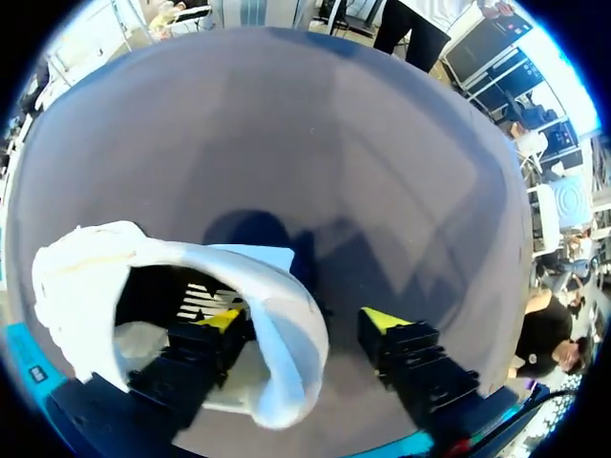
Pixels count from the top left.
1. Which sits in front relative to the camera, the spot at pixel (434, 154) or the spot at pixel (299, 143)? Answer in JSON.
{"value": "spot at pixel (299, 143)"}
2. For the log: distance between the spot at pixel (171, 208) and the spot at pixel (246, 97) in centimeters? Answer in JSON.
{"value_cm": 13.5}
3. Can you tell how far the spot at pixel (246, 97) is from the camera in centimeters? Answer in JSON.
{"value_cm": 17.1}
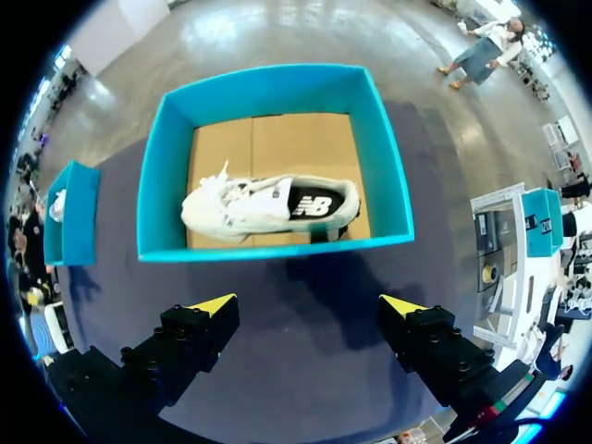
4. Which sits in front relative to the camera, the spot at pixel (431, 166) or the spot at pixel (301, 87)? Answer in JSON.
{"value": "spot at pixel (301, 87)"}
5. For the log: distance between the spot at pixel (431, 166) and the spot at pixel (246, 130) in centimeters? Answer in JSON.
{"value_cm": 42.3}
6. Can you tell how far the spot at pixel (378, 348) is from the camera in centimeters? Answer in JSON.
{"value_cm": 33.1}
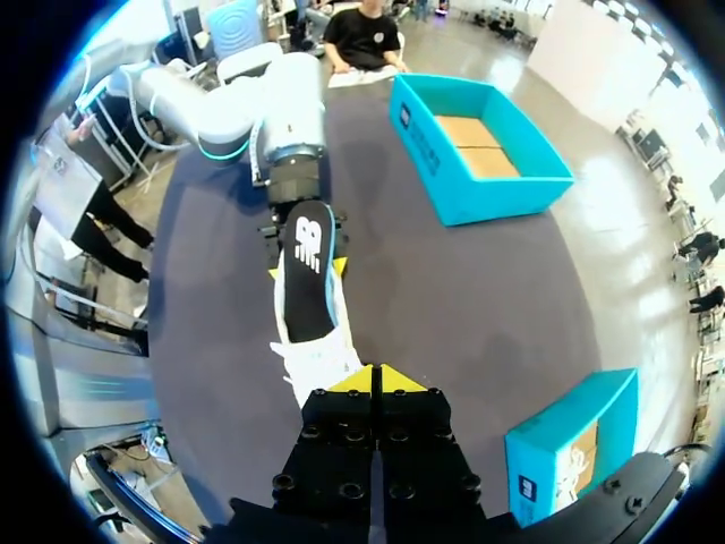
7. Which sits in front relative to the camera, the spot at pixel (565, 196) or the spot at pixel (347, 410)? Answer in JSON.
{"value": "spot at pixel (347, 410)"}
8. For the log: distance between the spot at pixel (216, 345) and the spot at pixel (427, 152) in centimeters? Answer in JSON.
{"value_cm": 51.7}
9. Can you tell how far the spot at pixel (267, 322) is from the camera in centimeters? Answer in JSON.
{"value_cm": 35.3}
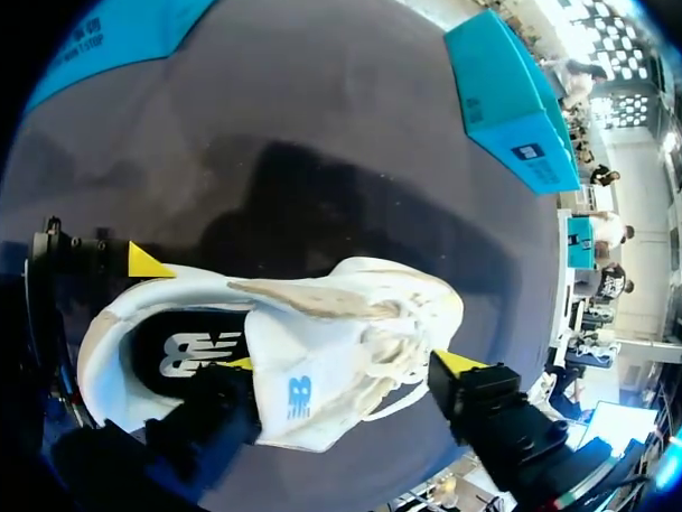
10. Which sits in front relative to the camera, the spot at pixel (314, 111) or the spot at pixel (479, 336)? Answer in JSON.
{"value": "spot at pixel (314, 111)"}
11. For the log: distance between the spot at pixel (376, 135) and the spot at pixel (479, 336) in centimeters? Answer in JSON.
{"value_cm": 32.9}
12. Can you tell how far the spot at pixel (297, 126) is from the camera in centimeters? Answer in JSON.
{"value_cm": 18.7}
